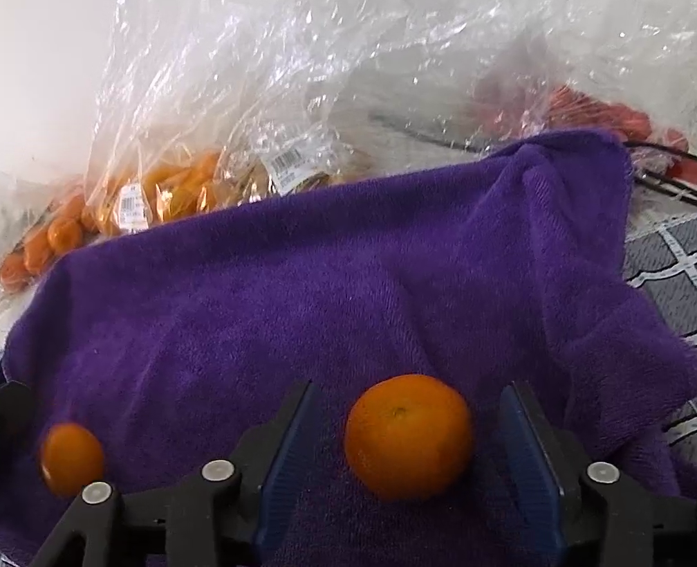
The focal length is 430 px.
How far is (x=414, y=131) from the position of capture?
241 millimetres

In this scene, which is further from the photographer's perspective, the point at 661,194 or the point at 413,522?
the point at 661,194

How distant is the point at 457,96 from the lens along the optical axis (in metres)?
0.22

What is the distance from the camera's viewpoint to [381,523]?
0.12 metres

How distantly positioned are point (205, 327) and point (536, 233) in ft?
0.55

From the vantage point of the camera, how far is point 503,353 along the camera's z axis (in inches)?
6.00

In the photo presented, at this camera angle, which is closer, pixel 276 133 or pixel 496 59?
pixel 496 59

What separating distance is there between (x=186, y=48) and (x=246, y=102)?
71 mm

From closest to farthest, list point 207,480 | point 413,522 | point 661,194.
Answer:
point 207,480 < point 413,522 < point 661,194

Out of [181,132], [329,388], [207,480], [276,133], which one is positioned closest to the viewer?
[207,480]

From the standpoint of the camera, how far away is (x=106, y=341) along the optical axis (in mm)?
234

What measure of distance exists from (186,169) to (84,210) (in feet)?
0.52

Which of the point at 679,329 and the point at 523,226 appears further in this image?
the point at 523,226

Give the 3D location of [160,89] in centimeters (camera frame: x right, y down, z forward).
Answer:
(-15.7, -15.4, 29.7)

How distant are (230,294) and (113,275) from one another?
0.320ft

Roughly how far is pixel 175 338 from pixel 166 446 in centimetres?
6.6

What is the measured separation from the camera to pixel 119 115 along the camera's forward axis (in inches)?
12.12

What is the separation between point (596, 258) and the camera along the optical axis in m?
0.16

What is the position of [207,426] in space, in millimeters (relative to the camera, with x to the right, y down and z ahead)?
(-62, 60, 170)

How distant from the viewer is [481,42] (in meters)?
0.18

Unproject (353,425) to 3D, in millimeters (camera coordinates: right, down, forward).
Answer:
(1, 43, 124)

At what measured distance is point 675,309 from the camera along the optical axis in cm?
14.2

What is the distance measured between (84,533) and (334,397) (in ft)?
0.38
